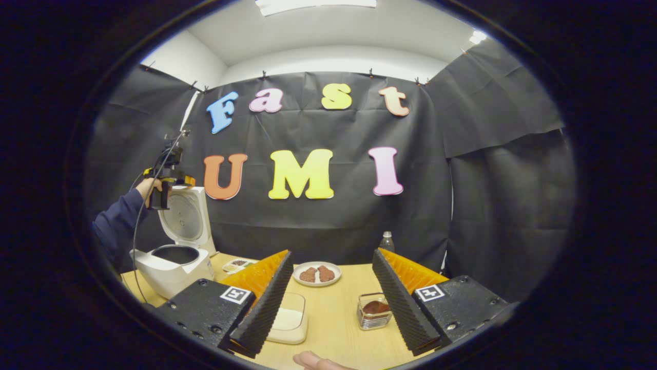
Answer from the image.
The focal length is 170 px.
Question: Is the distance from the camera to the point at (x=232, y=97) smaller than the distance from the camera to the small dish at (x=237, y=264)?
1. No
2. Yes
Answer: 1

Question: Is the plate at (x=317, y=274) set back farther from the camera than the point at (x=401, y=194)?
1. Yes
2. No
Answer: 2

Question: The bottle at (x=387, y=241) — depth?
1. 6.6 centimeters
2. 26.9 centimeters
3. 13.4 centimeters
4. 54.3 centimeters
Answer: 4

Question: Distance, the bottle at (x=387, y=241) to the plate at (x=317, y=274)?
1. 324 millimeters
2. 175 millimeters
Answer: 1

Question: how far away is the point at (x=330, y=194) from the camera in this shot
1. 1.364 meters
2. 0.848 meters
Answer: 2

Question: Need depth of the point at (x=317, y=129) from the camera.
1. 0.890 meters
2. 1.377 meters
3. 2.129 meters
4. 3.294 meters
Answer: 1

